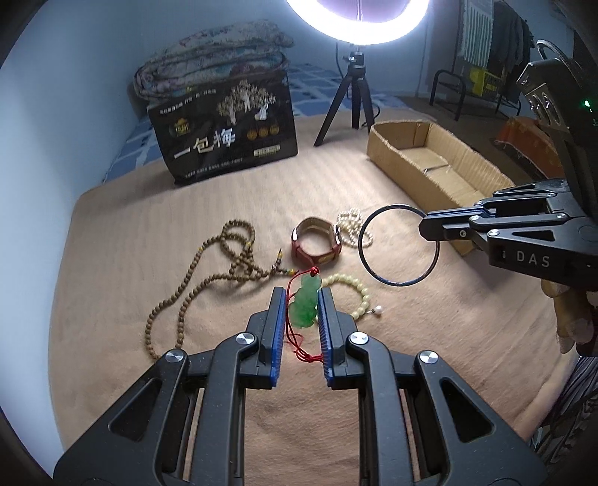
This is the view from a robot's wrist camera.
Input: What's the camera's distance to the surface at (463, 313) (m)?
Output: 0.205 meters from the camera.
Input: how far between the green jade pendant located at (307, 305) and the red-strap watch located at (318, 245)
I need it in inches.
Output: Around 6.3 inches.
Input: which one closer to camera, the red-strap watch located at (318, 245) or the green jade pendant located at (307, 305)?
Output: The green jade pendant sits closer.
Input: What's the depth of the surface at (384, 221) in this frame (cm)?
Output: About 29.6 centimeters from the camera.
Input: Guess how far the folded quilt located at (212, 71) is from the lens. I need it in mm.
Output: Estimated at 776 millimeters.
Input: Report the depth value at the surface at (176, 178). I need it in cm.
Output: Close to 36.3 centimeters.
